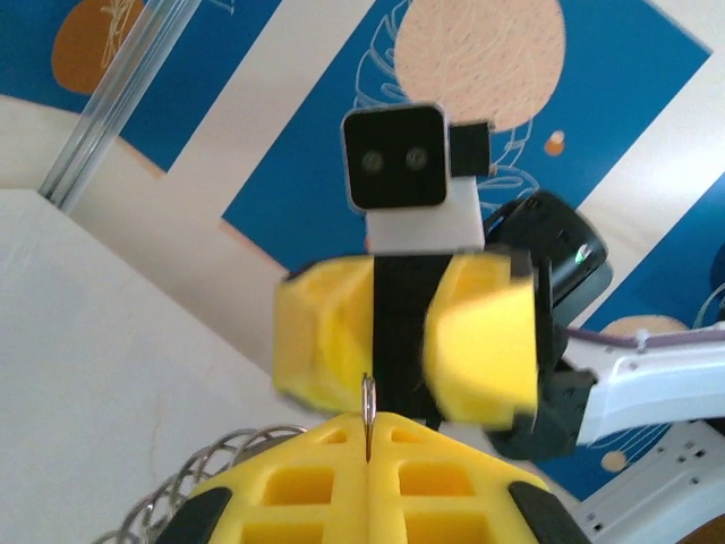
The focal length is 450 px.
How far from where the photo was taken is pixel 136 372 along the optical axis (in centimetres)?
49.1

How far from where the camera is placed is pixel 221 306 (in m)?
0.727

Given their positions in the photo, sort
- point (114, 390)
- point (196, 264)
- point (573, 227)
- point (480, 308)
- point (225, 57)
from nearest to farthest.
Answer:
1. point (480, 308)
2. point (573, 227)
3. point (114, 390)
4. point (225, 57)
5. point (196, 264)

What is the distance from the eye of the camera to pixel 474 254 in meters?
0.166

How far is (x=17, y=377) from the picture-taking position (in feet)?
1.277

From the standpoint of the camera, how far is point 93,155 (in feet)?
2.284

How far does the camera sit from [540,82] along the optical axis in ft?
2.074

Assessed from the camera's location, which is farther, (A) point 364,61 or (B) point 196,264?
(B) point 196,264

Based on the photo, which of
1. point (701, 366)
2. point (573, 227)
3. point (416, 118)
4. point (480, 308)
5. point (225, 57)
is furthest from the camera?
point (225, 57)

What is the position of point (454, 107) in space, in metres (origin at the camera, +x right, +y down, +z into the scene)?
(0.134, -0.240, 0.649)

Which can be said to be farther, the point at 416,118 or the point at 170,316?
the point at 170,316

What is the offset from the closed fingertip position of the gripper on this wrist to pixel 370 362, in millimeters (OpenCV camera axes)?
(1, -1, 73)

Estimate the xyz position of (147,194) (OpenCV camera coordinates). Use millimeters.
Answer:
(-346, -123, 711)

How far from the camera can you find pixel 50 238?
587 millimetres

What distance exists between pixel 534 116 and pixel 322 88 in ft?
1.024

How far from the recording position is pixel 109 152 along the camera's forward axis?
707mm

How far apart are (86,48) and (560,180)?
68.4 cm

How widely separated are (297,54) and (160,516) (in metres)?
0.604

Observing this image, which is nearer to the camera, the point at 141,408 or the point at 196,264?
the point at 141,408

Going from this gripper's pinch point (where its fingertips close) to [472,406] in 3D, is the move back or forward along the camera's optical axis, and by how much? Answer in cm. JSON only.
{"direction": "forward", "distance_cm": 2.0}

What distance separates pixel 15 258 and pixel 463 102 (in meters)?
0.612

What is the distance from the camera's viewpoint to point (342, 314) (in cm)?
13.1

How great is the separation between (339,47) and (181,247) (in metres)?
0.395

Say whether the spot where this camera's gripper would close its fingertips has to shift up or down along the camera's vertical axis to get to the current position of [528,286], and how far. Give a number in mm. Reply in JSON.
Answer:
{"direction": "up", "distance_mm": 31}

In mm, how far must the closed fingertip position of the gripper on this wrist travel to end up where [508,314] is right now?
46

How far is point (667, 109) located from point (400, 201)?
63.0 cm

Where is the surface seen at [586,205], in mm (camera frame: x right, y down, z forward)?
(328, -96, 651)
